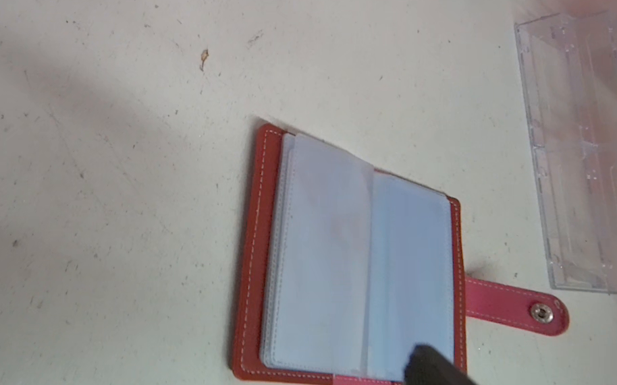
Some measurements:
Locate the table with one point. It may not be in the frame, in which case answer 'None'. (22, 112)
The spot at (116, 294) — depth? Approximately 16.7 cm.
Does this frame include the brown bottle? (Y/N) N
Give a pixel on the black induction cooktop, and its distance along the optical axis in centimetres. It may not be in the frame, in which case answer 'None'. None
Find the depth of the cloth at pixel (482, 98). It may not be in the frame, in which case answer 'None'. None
